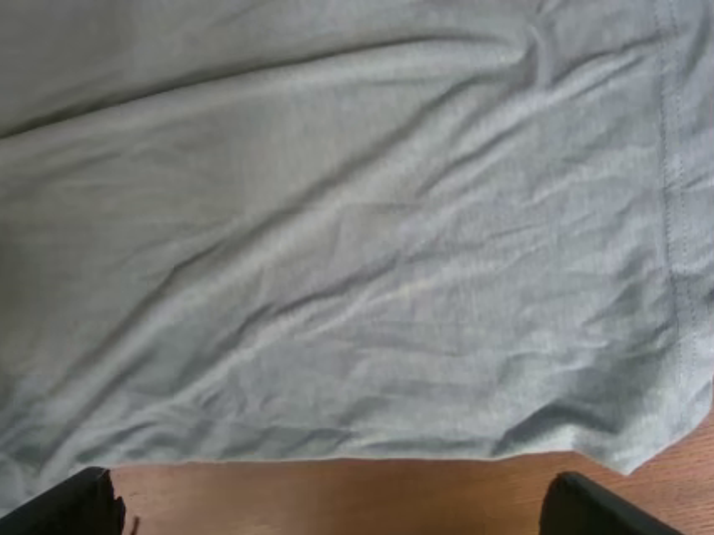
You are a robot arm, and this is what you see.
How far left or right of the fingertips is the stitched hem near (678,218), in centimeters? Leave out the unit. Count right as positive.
15.4
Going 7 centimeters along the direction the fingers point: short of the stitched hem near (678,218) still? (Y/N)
Y.
